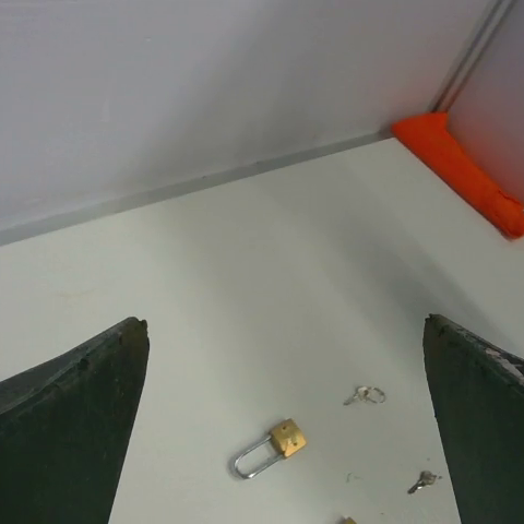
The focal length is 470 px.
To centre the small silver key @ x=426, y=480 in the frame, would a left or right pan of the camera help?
right
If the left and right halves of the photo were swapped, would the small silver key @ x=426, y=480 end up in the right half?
no
